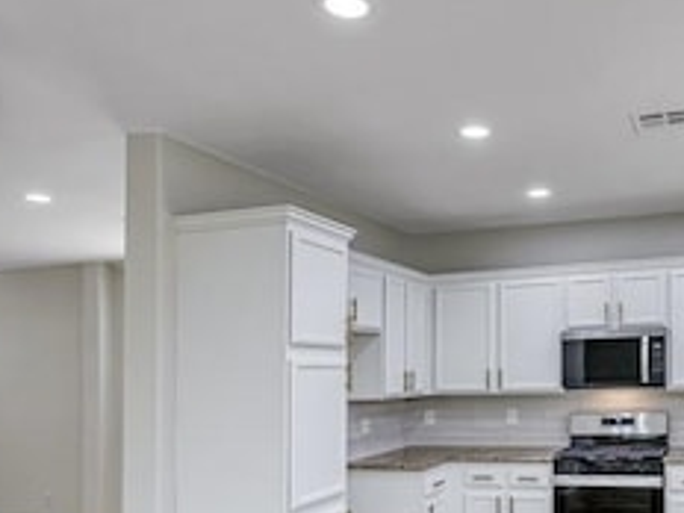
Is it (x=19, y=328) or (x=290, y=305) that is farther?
(x=19, y=328)

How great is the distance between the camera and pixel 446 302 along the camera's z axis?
17.4ft

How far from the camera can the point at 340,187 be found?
4581 millimetres

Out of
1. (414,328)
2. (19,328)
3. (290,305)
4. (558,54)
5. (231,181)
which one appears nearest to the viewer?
(558,54)

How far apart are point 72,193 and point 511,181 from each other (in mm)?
2733

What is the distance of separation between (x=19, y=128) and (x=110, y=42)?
125 cm

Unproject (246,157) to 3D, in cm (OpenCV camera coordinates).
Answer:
(-42, -47, 403)

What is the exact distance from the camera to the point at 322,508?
3.44 meters

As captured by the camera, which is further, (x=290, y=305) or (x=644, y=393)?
(x=644, y=393)

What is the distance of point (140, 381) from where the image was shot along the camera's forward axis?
3.49 m

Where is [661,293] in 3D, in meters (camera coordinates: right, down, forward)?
(2.25, 0.24, 4.48)

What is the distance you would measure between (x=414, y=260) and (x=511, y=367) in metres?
1.37

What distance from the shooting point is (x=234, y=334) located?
3393 millimetres

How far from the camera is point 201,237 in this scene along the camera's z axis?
140 inches

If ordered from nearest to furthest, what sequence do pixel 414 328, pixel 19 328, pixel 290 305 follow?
pixel 290 305, pixel 414 328, pixel 19 328

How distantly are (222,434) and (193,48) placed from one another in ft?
5.39

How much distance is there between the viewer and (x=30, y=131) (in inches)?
154

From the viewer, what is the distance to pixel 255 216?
11.2 feet

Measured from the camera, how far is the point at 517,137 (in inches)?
137

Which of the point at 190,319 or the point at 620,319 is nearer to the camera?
the point at 190,319

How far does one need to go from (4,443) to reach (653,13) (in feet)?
25.0

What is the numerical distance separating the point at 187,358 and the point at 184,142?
1.06 m

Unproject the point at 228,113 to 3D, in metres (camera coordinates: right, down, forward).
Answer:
(-0.42, -0.59, 3.42)
